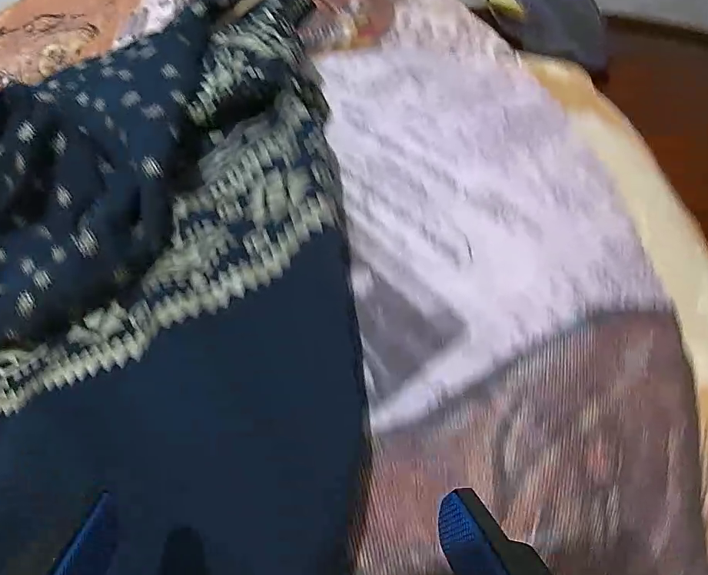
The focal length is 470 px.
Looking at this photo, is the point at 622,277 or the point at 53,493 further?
the point at 622,277

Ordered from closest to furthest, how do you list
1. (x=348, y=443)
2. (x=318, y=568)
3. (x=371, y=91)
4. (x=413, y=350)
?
(x=318, y=568)
(x=348, y=443)
(x=413, y=350)
(x=371, y=91)

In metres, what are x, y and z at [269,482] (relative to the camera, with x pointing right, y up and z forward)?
(-0.025, -0.058, 0.132)

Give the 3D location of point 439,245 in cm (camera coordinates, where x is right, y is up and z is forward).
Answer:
(3.5, 1.8, 19.5)

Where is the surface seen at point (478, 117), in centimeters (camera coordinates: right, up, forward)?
(7.1, 9.6, 24.7)

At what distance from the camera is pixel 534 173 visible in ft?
0.699

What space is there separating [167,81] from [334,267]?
178mm

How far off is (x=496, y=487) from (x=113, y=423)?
0.431 ft

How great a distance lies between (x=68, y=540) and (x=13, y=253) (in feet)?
0.646

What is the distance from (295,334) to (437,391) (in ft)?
0.177

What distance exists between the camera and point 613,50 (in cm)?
112.4

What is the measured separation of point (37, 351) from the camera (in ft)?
0.586

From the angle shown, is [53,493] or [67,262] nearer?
[53,493]

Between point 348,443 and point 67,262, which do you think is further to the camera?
point 67,262

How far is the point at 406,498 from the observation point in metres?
0.138

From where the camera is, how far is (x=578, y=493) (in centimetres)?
12.9

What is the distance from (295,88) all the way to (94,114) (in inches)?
5.14

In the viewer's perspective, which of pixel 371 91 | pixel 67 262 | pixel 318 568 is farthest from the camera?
pixel 371 91

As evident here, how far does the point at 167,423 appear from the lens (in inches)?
5.67

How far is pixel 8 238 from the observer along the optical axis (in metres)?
0.212

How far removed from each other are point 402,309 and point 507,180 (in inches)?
3.40

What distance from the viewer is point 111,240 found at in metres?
0.202

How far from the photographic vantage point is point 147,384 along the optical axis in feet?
0.516
